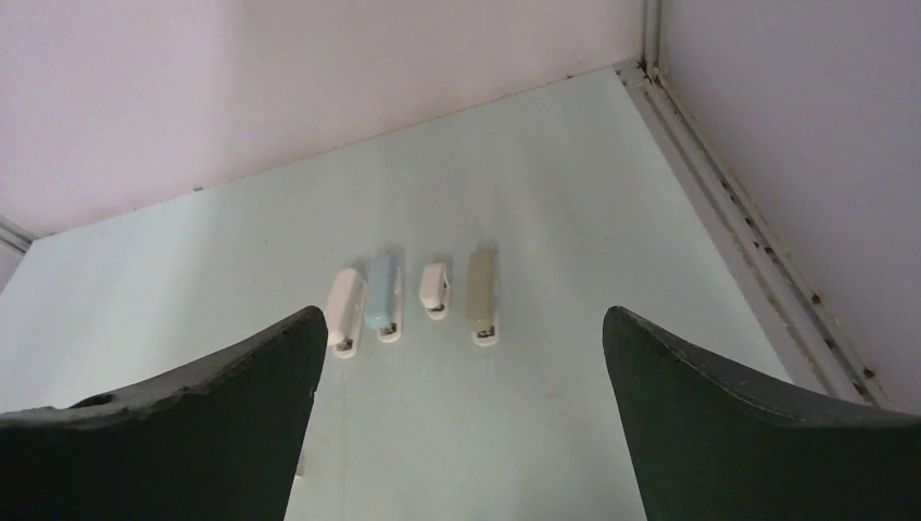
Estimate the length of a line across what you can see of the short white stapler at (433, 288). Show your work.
Actual span ≈ 6.3 cm
Opposite edges: (432, 318), (435, 263)
Apparent span = √((435 - 432)² + (318 - 263)²) = 55 px
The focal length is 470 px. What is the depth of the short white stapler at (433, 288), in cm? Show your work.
Distance = focal length × actual span / apparent span = 470 × 6.3 / 55 = 53.8 cm
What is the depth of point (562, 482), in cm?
40.9
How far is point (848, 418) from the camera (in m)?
0.062
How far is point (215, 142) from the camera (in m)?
0.767
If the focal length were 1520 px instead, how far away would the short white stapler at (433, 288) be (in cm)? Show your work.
Distance = focal length × actual span / apparent span = 1520 × 6.3 / 55 = 174.1 cm
